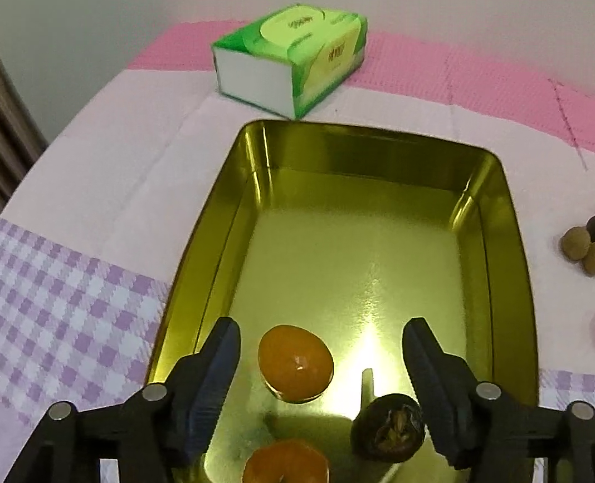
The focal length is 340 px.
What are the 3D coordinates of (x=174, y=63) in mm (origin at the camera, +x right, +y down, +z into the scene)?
(-160, -223, 372)

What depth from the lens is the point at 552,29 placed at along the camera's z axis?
28.2cm

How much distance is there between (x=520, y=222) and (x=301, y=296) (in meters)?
0.18

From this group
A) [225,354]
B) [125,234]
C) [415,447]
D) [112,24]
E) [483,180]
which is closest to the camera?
[225,354]

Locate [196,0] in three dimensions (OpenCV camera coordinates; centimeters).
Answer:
(-16.2, -36.4, 41.3)

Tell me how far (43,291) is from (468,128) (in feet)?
1.29

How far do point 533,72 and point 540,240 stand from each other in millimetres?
294

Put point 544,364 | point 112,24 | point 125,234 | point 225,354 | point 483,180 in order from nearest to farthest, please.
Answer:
point 225,354
point 544,364
point 483,180
point 125,234
point 112,24

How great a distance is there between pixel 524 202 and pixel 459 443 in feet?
0.78

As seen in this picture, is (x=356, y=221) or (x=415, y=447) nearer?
(x=415, y=447)

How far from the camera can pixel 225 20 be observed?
434mm

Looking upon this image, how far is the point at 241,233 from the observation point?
22.5 cm

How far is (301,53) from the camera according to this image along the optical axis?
24.9 centimetres

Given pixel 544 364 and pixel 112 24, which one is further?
pixel 112 24

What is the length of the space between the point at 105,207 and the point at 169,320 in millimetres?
152

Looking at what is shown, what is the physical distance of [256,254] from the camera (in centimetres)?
21.8

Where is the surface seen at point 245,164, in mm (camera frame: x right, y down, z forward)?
(-36, -53, 231)

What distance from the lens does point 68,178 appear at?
273mm

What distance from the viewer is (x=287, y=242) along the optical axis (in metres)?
0.22

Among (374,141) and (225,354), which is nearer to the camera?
(225,354)

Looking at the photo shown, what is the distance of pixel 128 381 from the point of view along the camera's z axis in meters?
0.17

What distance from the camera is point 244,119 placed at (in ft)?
0.97

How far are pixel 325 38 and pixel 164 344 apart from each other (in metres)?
0.27
